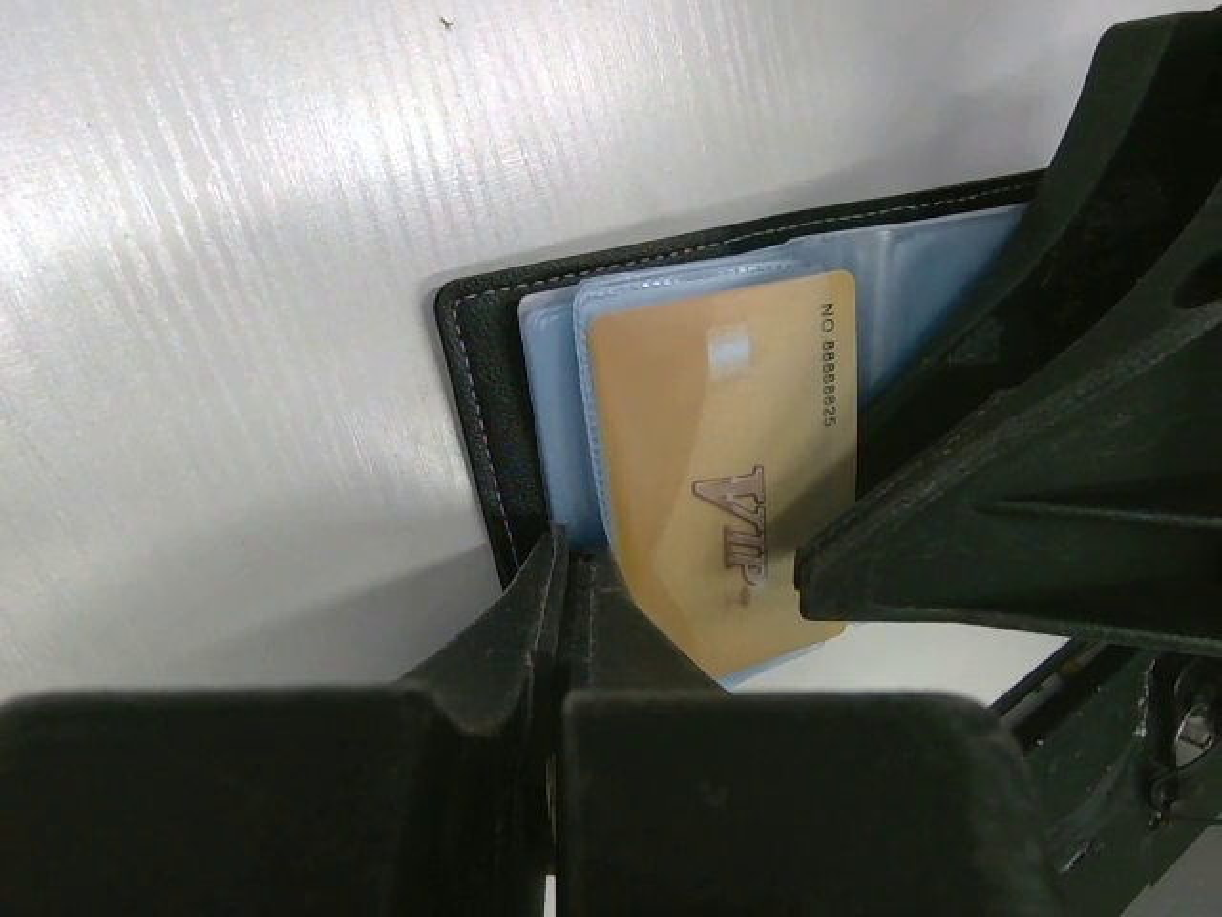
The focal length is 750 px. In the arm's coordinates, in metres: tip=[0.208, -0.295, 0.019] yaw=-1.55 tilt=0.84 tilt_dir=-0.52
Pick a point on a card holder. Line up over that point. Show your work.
Card holder: pixel (478, 306)
Where the gripper would land: (569, 553)
Offset right in the image: about -0.019 m
Offset up in the image: about 0.049 m
Image right, in the arm's axes = (cos(yaw), sin(yaw)) = (cos(-1.55), sin(-1.55)) = (0.021, -1.000)
Image up, in the arm's axes = (-sin(yaw), cos(yaw)) = (1.000, 0.021)
Move = offset right * image right + offset up * image up = -0.019 * (0.021, -1.000) + 0.049 * (1.000, 0.021) = (0.049, 0.020) m
New position = tip + move = (0.208, -0.295) + (0.049, 0.020) = (0.257, -0.275) m
Length of the move = sqrt(0.049^2 + 0.020^2) = 0.053 m
Lined up before the move (within 0.02 m)? 0.053 >= 0.02, so no
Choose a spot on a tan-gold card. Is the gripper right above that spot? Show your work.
Tan-gold card: pixel (722, 390)
Where the gripper would land: (569, 553)
Offset right in the image: about 0.022 m
Offset up in the image: about 0.035 m
Image right, in the arm's axes = (cos(yaw), sin(yaw)) = (cos(-1.55), sin(-1.55)) = (0.021, -1.000)
Image up, in the arm's axes = (-sin(yaw), cos(yaw)) = (1.000, 0.021)
Move = offset right * image right + offset up * image up = 0.022 * (0.021, -1.000) + 0.035 * (1.000, 0.021) = (0.035, -0.021) m
New position = tip + move = (0.208, -0.295) + (0.035, -0.021) = (0.243, -0.316) m
Length of the move = sqrt(0.035^2 + (-0.021)^2) = 0.041 m
Lined up (within 0.02 m)? 0.041 >= 0.02, so no
